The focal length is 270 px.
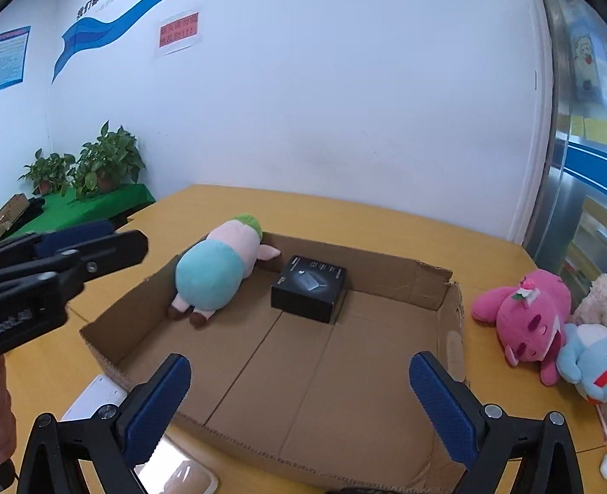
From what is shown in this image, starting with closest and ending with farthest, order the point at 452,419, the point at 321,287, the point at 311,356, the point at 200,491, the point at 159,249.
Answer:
the point at 452,419, the point at 200,491, the point at 311,356, the point at 321,287, the point at 159,249

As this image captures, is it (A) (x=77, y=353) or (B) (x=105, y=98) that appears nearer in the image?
(A) (x=77, y=353)

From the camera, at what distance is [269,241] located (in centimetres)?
48.0

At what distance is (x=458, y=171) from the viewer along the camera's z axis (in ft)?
2.402

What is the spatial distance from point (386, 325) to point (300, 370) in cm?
15.5

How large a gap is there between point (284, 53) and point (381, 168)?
1.690 feet

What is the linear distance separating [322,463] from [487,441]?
0.747ft

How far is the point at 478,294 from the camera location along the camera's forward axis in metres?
0.467

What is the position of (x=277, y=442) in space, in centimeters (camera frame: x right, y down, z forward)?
(-2.6, 20.0, 22.0)

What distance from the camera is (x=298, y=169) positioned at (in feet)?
2.983

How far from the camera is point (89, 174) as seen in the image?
86.3cm

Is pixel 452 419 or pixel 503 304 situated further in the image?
pixel 503 304

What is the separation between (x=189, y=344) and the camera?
328mm

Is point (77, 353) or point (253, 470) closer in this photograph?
point (253, 470)

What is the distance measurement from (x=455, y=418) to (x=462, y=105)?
0.880 metres

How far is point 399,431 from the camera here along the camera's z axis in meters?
0.231

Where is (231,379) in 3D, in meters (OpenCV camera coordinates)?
(-0.089, 0.159, 0.288)

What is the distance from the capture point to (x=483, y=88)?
1.894 ft

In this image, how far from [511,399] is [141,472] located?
0.482m

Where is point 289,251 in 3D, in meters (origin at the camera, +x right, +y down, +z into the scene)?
(-0.025, 0.008, 0.473)

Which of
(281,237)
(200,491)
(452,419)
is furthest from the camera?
(281,237)

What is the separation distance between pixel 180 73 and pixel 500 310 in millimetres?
1268

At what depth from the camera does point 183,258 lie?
0.355 m
